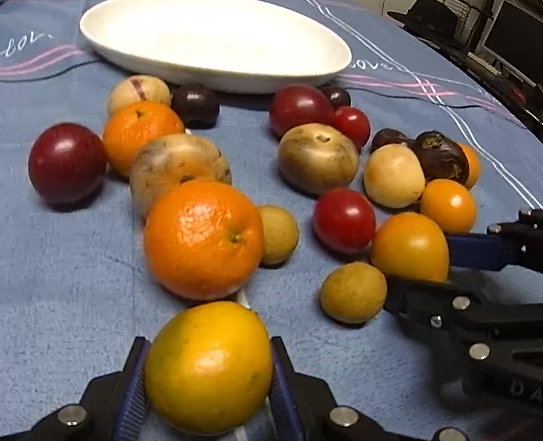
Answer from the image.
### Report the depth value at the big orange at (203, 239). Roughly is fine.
5 in

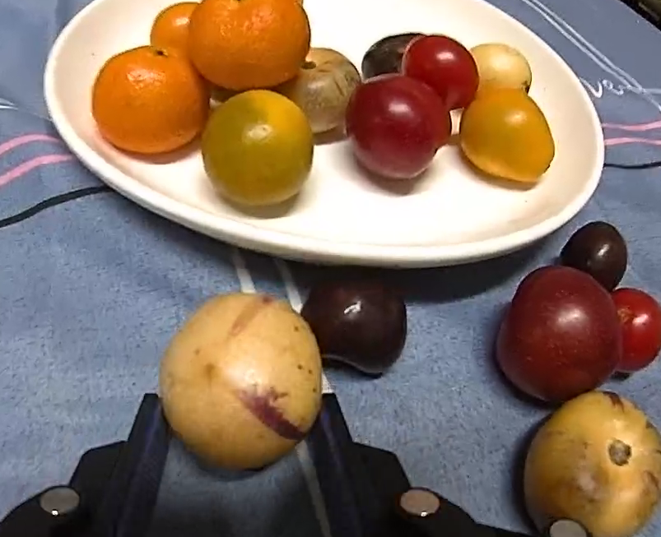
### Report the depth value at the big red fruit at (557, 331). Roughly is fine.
5 in

